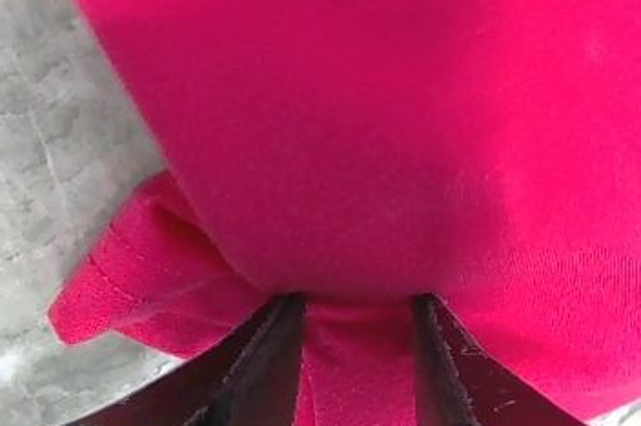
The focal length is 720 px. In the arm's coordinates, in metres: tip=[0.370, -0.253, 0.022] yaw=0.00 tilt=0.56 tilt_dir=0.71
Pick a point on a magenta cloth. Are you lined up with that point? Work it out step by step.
Magenta cloth: pixel (445, 35)
Spot straight below the gripper: (355, 305)
Error right in the image ≈ 0.014 m
Error up in the image ≈ 0.058 m
Image right, in the arm's axes = (cos(yaw), sin(yaw)) = (cos(0.00), sin(0.00)) = (1.000, 0.000)
Image up, in the arm's axes = (-sin(yaw), cos(yaw)) = (0.000, 1.000)
Move = error right × image right + error up × image up = 0.014 × (1.000, 0.000) + 0.058 × (0.000, 1.000) = (0.014, 0.058) m
New position = tip + move = (0.370, -0.253) + (0.014, 0.058) = (0.384, -0.195) m
Length of the move = √(0.014² + 0.058²) = 0.060 m
Lined up (within 0.02 m)? 0.060 ≥ 0.02, so no
